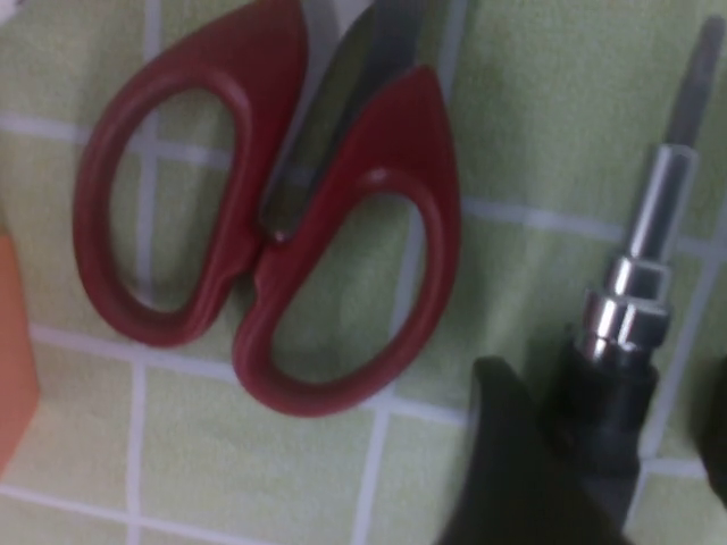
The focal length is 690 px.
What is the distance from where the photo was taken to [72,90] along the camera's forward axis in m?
0.120

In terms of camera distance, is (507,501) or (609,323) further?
(609,323)

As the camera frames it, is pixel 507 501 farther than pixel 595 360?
No

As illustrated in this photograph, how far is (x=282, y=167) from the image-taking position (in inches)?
4.61

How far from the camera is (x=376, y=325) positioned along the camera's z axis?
0.127 m

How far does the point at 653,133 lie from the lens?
0.110m

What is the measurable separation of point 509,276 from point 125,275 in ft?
0.226

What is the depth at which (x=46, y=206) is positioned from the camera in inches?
5.02

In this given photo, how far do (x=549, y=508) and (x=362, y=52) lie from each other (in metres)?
0.074

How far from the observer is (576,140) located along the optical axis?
11.2 centimetres

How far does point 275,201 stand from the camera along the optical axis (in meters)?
0.119

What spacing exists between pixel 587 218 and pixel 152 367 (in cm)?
8.6

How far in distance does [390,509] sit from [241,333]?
1.93 inches

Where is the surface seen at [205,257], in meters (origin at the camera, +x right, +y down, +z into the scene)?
(-0.026, -0.005, 0.117)

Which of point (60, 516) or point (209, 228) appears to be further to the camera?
point (60, 516)

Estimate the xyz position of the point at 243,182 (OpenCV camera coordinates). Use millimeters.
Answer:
(-19, -17, 109)

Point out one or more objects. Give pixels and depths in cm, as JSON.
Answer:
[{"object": "screwdriver", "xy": [613, 376], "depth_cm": 11.2}]

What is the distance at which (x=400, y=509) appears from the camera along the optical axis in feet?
0.455
